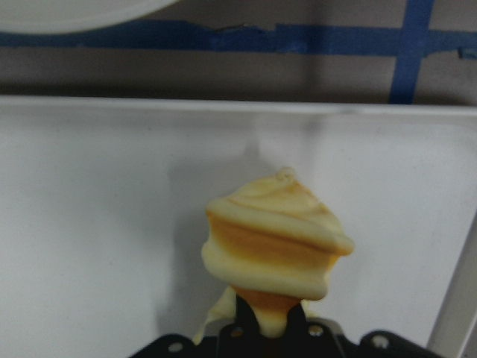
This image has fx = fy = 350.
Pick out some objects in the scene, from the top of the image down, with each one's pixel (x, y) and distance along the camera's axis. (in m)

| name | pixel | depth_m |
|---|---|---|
| blue tape | [414, 30] | 0.126 |
| blue tape | [144, 34] | 0.125 |
| blue tape | [437, 41] | 0.128 |
| white tray | [103, 223] | 0.156 |

